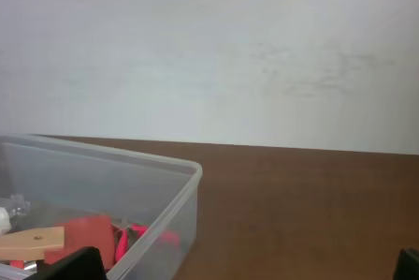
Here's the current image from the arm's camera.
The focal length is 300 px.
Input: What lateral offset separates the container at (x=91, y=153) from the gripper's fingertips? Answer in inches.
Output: 7.6 inches left
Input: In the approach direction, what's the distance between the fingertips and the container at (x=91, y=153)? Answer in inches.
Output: 10.5 inches
